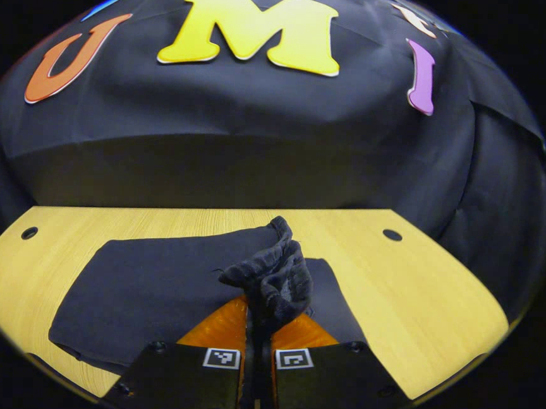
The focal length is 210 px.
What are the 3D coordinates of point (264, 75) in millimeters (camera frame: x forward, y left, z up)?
(271, 11, 244)

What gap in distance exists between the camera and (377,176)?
1.391 feet

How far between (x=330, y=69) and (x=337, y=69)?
0.052 ft

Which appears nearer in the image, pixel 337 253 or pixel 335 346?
pixel 335 346

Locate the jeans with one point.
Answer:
(157, 286)

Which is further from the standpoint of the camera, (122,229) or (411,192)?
(411,192)

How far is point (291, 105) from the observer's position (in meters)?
0.304

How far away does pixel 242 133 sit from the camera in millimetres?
314

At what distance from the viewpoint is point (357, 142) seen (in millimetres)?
366

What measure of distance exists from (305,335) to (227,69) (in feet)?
1.261

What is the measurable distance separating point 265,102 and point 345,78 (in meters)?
0.170

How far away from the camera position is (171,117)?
27.6 centimetres

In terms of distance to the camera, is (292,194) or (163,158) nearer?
(163,158)

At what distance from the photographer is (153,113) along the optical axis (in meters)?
0.265

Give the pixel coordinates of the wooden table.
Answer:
[417, 298]

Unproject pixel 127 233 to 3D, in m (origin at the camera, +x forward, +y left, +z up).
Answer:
(0.288, 0.258, -0.056)

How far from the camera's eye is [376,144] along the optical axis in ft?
1.239

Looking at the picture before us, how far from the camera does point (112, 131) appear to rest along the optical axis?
25.4 centimetres

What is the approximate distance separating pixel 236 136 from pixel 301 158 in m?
0.126
